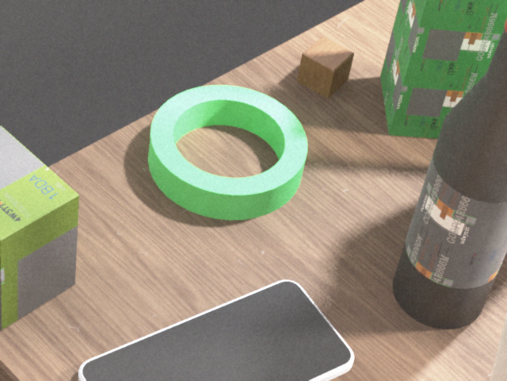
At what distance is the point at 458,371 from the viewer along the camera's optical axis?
0.782 metres

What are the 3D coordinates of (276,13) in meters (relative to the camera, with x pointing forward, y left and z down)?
(2.143, -0.038, -0.294)

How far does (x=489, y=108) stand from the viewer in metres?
0.693

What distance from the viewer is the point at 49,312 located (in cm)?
77.3

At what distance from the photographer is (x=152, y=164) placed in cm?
85.8

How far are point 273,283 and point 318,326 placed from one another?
42 mm

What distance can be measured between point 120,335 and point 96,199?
0.112 m

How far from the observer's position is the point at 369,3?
102.9 centimetres

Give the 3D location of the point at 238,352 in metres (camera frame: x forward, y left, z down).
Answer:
(0.760, 0.009, 0.096)

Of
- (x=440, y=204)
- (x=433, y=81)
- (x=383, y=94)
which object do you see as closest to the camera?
(x=440, y=204)

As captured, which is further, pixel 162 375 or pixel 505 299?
pixel 505 299

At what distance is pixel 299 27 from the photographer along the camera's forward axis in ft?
6.976

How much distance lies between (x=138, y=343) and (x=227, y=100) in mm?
210

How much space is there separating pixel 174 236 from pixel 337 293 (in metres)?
0.111

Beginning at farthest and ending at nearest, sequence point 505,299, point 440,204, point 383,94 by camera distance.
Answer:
point 383,94, point 505,299, point 440,204

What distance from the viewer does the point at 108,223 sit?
2.719ft

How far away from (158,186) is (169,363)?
0.150m

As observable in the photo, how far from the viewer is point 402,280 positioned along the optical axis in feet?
2.631

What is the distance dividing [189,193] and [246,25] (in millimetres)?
1305

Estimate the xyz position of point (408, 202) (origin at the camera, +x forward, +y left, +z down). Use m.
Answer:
(0.877, -0.106, 0.008)

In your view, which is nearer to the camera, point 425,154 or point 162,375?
point 162,375

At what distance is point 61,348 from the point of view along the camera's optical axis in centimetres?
75.6

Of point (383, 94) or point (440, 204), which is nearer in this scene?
point (440, 204)
